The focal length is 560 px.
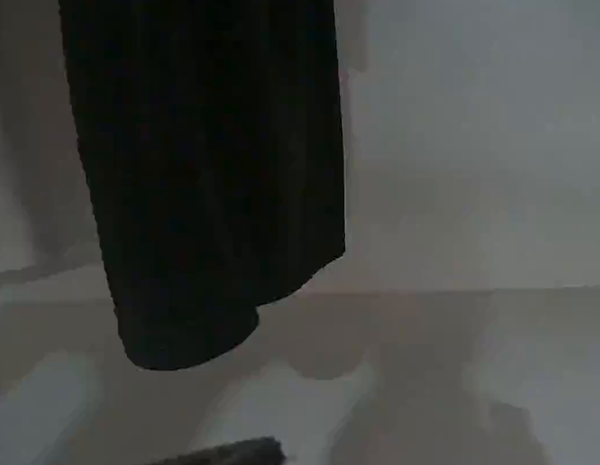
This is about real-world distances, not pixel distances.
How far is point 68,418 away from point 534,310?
1.682 ft

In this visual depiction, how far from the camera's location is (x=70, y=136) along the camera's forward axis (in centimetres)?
77.6

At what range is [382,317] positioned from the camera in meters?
0.67

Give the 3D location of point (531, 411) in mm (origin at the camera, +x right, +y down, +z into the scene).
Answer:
(193, 154, 445)

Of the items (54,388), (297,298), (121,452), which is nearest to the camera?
(121,452)

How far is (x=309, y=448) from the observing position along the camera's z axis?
44.3cm

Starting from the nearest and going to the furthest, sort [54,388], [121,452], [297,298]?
[121,452]
[54,388]
[297,298]

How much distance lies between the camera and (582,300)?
2.120 ft

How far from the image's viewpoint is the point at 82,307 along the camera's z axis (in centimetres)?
81.6

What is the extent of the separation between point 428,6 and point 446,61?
63 mm

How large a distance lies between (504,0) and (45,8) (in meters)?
0.55

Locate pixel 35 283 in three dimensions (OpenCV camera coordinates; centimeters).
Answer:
(-37.8, 7.0, 85.7)

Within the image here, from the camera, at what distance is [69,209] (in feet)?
2.65

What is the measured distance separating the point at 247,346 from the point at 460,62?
0.41m

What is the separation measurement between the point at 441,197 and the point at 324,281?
192mm

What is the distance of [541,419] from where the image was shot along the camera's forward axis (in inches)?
16.90

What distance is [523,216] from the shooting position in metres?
0.67

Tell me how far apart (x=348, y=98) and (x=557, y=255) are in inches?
12.94

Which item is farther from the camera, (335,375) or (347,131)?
(347,131)

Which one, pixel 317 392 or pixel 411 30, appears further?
pixel 411 30

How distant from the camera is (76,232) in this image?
815mm

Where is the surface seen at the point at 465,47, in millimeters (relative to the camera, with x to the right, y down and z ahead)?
(182, -218, 634)

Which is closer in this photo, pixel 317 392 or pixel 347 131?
pixel 317 392
